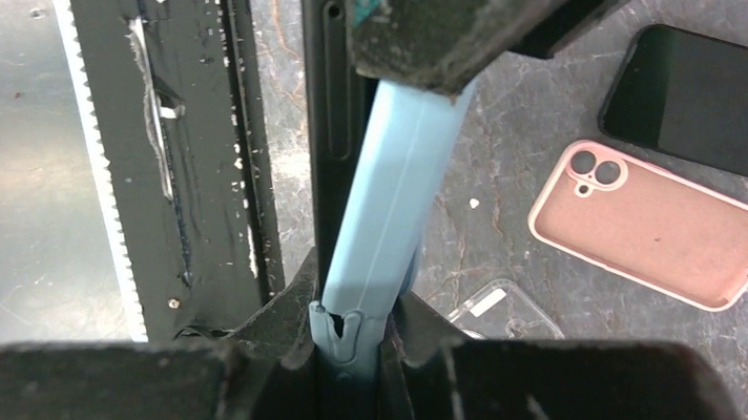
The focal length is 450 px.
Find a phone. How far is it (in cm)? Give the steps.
Pixel: (705, 98)
Endpoints: (698, 162), (731, 43)
Size in pixels = √((731 − 698)² + (162 − 43)²) = 123 px
Real size ≈ 7.2 cm
Depth = focal length × real size ÷ size in pixels = 450 × 7.2 ÷ 123 = 26.3 cm
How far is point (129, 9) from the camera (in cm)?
32.2
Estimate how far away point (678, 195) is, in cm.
30.2
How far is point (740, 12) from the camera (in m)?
0.27
